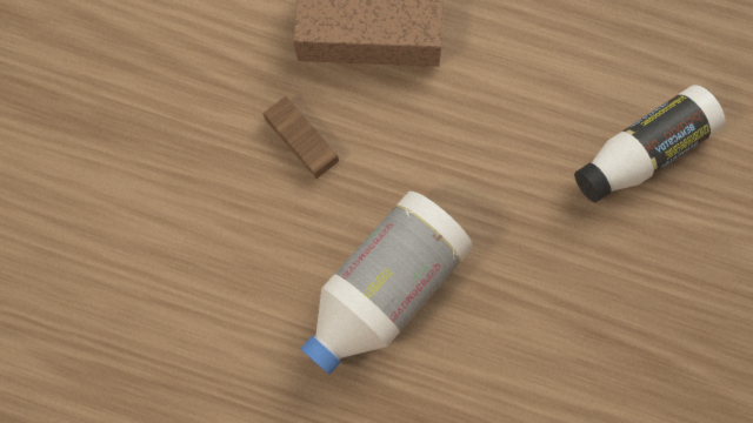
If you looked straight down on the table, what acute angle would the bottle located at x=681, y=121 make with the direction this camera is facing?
60°
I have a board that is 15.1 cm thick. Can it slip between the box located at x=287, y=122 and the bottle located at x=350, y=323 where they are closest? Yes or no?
No
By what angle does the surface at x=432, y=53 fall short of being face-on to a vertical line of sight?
90°
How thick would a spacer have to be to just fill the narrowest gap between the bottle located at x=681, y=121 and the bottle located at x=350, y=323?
10.7 cm
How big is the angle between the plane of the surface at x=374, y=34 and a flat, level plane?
0°
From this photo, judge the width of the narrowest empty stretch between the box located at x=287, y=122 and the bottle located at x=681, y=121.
19.4 cm
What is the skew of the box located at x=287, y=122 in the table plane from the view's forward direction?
36°
